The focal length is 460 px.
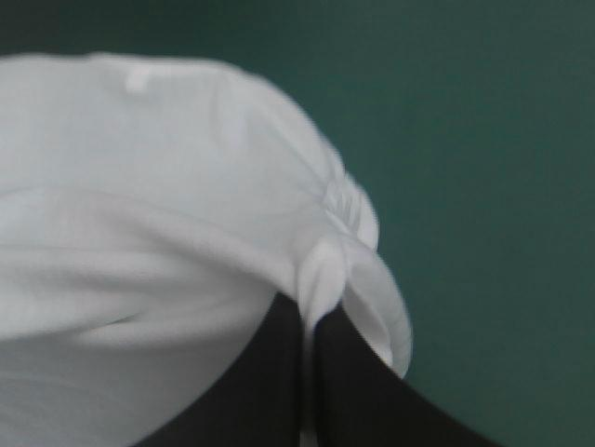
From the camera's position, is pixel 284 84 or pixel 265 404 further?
pixel 284 84

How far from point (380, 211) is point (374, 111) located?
0.076m

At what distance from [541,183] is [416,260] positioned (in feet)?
0.337

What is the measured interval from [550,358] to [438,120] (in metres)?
0.179

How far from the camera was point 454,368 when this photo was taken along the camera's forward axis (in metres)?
0.312

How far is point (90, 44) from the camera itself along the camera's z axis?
377mm

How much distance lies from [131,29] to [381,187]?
238mm

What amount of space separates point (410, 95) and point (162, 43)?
0.657 ft

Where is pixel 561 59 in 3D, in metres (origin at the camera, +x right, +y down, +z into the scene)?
(0.193, -0.104, 0.338)

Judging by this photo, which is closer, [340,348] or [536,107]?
[340,348]

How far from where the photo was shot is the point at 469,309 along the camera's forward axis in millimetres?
317

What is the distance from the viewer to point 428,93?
34.4cm

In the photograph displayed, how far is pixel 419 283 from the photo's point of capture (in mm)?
323

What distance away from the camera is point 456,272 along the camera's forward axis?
1.057 ft

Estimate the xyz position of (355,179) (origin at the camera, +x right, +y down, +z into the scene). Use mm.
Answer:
(44, -17, 339)

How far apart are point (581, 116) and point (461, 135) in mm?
84

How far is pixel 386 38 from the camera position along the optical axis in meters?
0.355

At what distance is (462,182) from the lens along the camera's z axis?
13.08 inches

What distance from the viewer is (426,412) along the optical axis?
2.66 inches

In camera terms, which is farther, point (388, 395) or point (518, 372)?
point (518, 372)

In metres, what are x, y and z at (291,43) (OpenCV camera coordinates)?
(-0.004, -0.124, 0.360)
